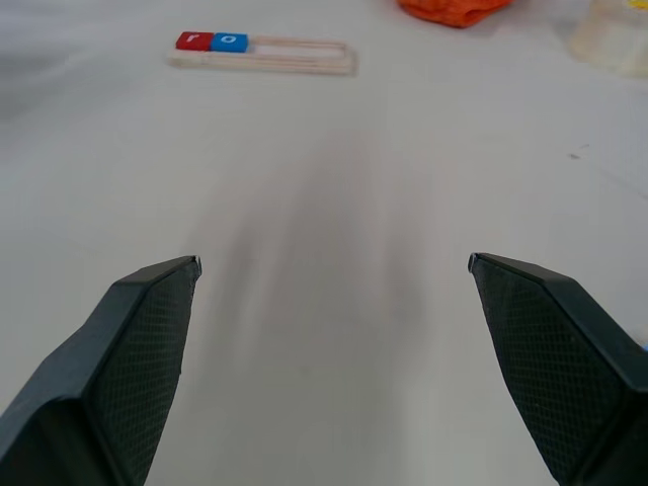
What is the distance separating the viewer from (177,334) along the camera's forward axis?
8.7 centimetres

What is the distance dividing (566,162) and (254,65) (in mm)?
262

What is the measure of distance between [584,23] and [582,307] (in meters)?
0.437

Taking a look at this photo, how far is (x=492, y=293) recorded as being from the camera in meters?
0.094

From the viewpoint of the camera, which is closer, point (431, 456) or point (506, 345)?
point (506, 345)

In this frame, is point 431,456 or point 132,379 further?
point 431,456

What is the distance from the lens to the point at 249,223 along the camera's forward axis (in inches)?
8.78

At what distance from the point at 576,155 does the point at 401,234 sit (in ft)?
0.492

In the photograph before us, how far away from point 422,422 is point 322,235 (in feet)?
0.352

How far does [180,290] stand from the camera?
0.090 m

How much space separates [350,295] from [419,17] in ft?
1.258

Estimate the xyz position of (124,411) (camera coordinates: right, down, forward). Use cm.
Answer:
(-3.1, 2.7, 6.3)

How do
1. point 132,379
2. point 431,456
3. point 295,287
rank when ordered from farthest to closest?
point 295,287
point 431,456
point 132,379

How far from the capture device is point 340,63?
0.361 m

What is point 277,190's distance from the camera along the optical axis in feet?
0.801

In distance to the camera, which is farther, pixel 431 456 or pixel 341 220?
pixel 341 220

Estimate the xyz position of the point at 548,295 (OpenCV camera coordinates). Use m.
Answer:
(0.041, 0.009, 0.071)

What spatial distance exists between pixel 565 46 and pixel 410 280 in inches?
13.96

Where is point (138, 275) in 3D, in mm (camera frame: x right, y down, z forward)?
(-37, 7, 81)

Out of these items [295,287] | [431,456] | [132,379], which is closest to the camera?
[132,379]

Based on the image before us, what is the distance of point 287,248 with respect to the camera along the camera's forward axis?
21.1 cm

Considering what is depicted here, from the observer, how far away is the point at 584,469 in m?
0.063

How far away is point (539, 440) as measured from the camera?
0.074m
